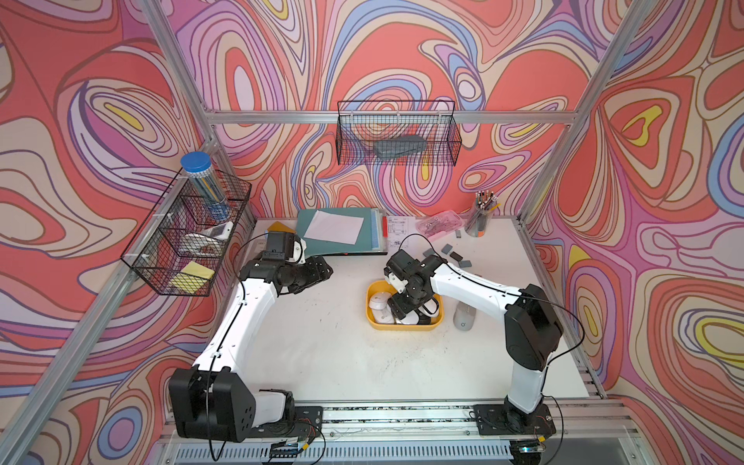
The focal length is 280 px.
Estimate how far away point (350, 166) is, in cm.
107.8
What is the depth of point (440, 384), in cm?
82.3
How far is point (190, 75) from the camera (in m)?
0.81
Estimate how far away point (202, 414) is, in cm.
42.1
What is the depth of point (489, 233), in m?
1.18
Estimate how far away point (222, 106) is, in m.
0.89
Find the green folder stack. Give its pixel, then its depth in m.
(372, 238), 1.124 m
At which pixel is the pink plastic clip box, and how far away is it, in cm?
(436, 225), 119.5 cm
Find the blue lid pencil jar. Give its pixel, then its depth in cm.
(202, 174), 72.4 cm
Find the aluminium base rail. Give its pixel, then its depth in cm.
(353, 434), 73.5 cm
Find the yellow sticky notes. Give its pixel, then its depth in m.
(193, 276), 0.641 m
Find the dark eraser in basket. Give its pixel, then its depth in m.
(386, 149), 0.904 m
